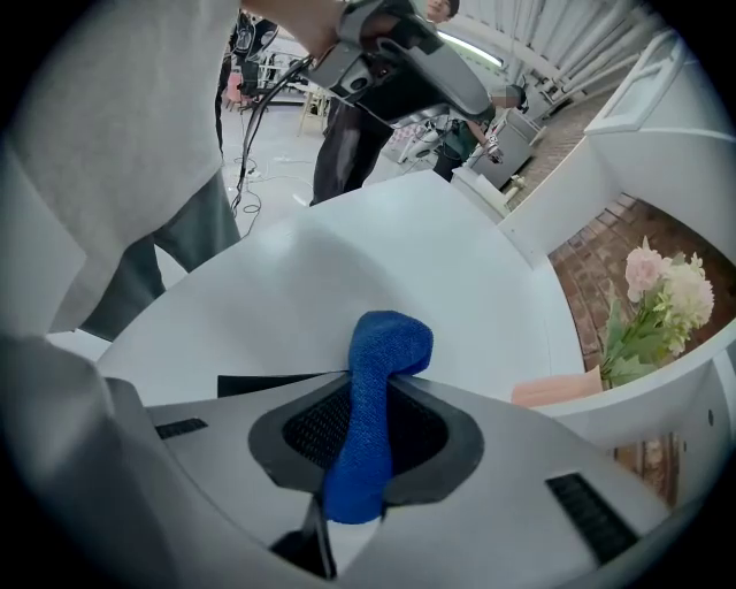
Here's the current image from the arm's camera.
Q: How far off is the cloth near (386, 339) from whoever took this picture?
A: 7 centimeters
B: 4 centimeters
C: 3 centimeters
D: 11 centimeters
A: D
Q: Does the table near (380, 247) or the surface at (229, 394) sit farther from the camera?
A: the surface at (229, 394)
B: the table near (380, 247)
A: B
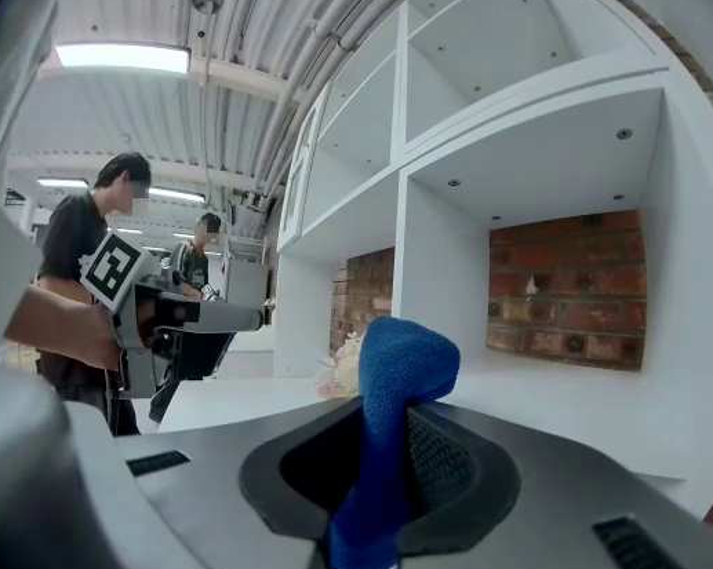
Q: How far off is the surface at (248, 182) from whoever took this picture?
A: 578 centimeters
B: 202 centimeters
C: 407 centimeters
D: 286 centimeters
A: D
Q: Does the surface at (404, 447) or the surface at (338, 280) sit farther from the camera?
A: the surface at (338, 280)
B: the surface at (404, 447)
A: A
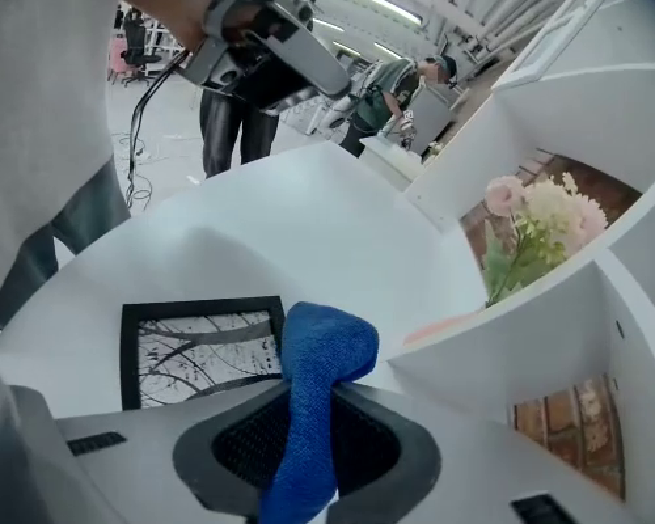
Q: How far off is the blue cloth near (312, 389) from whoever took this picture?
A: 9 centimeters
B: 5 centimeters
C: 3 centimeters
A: A
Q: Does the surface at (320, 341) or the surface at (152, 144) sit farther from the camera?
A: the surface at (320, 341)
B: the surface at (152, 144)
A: B
